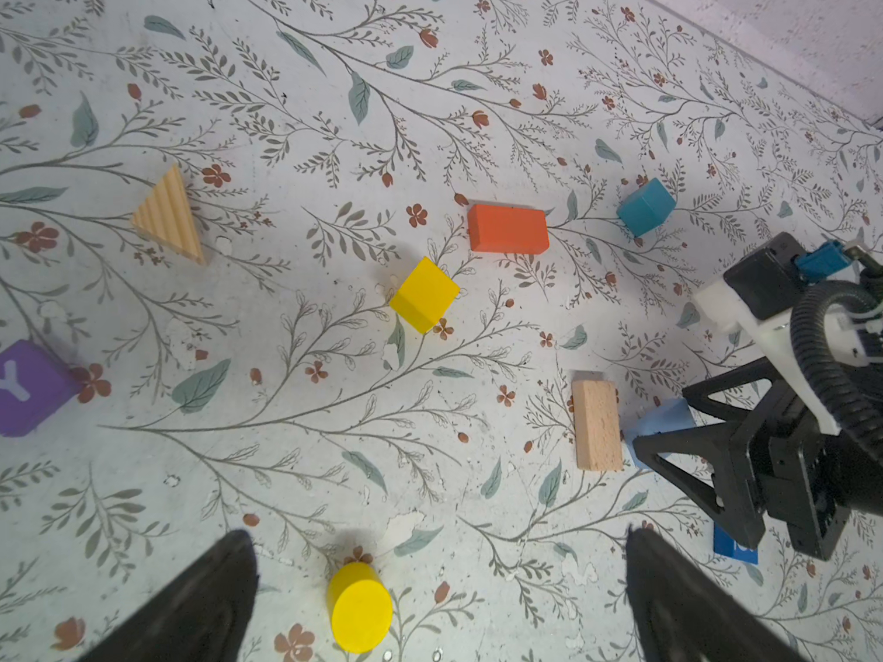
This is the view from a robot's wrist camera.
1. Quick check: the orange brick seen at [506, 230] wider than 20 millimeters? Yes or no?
yes
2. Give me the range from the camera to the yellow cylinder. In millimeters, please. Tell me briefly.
The yellow cylinder sits 193 millimeters from the camera.
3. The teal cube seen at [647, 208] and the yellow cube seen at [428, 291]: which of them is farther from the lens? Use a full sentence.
Between the teal cube seen at [647, 208] and the yellow cube seen at [428, 291], the more distant from the lens is the teal cube.
